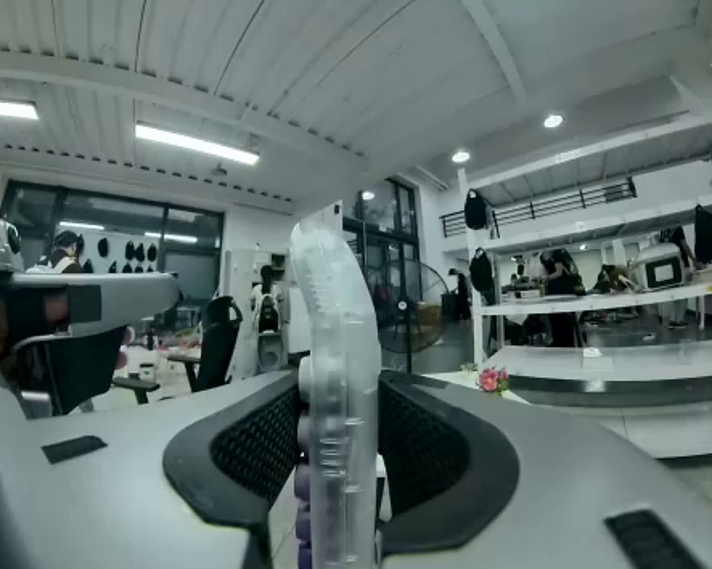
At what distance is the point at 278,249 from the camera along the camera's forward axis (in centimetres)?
407.1

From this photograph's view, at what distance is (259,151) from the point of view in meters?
2.527

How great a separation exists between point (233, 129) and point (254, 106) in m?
0.449

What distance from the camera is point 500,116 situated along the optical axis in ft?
5.703

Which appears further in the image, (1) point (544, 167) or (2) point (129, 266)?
(2) point (129, 266)

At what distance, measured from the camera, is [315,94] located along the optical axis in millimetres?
1714

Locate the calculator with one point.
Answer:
[335, 386]

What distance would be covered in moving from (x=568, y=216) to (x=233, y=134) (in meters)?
7.530

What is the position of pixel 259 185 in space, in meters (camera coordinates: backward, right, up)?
(-3.423, -1.515, 1.529)

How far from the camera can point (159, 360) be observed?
2572 mm

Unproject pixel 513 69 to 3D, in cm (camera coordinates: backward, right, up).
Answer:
(-121.9, 121.5, 154.9)

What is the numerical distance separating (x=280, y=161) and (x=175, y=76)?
5.345 ft

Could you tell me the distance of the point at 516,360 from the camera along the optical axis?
148.0 cm

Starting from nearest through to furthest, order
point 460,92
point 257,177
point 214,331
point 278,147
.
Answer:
point 214,331 → point 460,92 → point 278,147 → point 257,177

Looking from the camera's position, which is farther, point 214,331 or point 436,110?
point 436,110

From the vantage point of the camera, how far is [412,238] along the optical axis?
725.4 centimetres

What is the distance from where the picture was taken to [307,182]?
341.9 centimetres

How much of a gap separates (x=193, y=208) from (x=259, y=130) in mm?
2254
